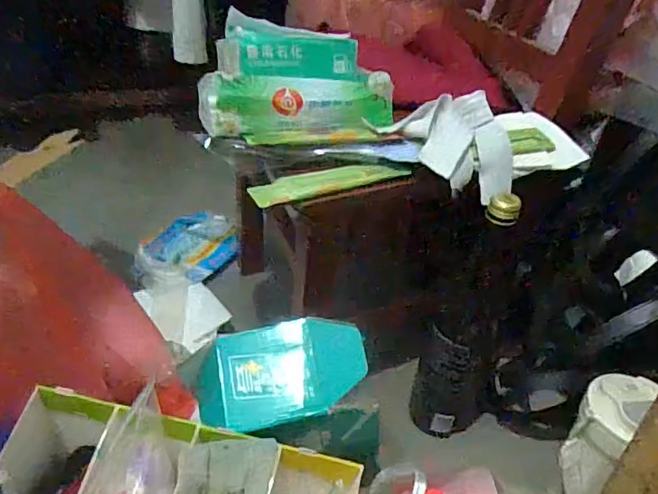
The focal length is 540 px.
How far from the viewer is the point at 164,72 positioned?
1.16 meters

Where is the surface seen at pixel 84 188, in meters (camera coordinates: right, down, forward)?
(-0.534, -0.127, 1.179)

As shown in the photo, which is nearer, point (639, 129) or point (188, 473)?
point (188, 473)

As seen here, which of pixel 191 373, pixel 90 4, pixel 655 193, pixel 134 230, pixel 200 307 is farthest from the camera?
pixel 134 230

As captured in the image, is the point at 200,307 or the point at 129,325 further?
the point at 200,307

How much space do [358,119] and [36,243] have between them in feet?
1.00

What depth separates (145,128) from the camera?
119.9cm

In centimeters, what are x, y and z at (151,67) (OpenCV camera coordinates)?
(-37.9, -38.4, 115.6)

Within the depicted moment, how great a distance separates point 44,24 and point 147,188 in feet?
1.24

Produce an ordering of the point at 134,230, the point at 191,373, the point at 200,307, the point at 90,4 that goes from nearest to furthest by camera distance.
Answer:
the point at 191,373 → the point at 200,307 → the point at 90,4 → the point at 134,230

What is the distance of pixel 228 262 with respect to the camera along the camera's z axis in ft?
2.74

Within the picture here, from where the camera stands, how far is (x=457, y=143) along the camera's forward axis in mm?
493

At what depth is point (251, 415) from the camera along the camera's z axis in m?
0.46

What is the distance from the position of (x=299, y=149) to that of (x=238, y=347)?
18.6cm

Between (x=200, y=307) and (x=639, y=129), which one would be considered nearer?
(x=639, y=129)

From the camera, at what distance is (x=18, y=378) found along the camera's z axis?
0.45m

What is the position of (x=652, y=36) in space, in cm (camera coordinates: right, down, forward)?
(31.7, -20.6, 52.9)

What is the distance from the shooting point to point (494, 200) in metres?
0.49

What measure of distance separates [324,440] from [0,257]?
1.053 ft

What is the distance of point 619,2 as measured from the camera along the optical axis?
50.9 cm

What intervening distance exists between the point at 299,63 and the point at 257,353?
0.868ft

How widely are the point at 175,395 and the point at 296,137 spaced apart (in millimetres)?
303

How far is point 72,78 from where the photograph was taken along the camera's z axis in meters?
1.11
